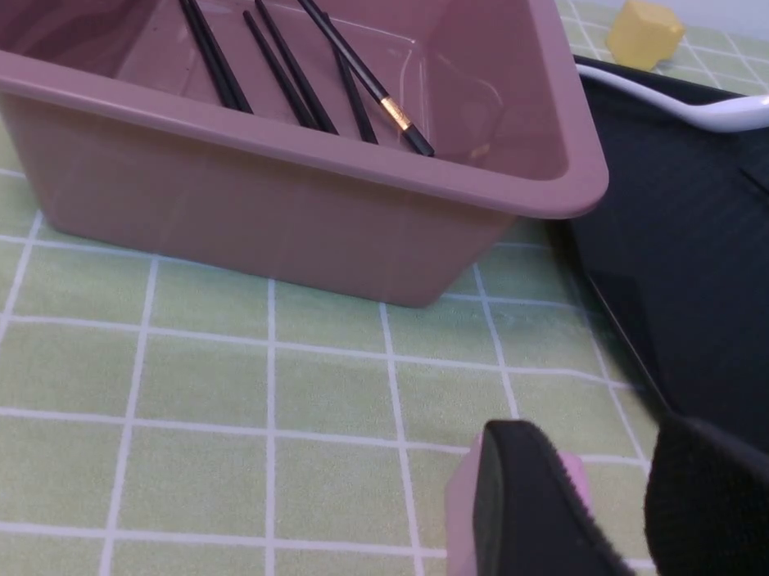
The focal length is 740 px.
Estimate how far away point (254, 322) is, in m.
0.295
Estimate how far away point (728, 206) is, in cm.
43.9
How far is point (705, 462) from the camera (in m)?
0.103
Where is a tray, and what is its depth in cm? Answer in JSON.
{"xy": [709, 298], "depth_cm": 37.1}
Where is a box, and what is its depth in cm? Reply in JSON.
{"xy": [242, 216], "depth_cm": 27.4}
